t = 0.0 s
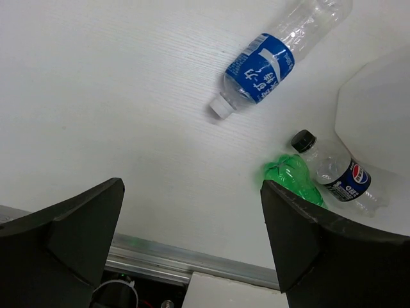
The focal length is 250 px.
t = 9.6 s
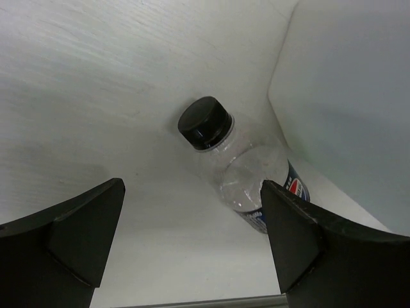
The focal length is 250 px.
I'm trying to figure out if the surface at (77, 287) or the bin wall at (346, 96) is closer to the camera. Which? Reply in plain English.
The surface at (77, 287) is nearer.

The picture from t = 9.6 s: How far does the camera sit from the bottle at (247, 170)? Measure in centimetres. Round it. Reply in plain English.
Depth: 16 cm.

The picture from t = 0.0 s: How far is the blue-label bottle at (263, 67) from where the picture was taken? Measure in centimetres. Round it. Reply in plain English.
29 cm or so.

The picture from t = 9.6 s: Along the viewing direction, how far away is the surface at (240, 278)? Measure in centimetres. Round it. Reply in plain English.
I'd estimate 30 cm.

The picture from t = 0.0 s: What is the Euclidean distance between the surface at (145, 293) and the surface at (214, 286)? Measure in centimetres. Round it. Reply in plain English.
Just about 11 cm.

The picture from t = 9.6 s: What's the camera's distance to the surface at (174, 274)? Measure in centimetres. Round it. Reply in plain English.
Somewhere near 25 cm.

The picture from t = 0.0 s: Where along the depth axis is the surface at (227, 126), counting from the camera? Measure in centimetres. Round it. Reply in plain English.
I'd say 36 cm.

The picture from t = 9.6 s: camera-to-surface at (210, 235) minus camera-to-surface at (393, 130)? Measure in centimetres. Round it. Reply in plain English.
14 cm farther.

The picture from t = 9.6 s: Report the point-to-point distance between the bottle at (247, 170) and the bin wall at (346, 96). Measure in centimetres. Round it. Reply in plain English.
Around 7 cm.

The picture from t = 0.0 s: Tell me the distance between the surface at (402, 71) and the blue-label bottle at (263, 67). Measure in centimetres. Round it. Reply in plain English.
My estimate is 14 cm.

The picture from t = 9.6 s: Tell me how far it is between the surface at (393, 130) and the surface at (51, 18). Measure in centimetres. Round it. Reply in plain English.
Approximately 17 cm.

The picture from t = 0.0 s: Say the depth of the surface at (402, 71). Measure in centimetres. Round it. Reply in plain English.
That's 26 cm.

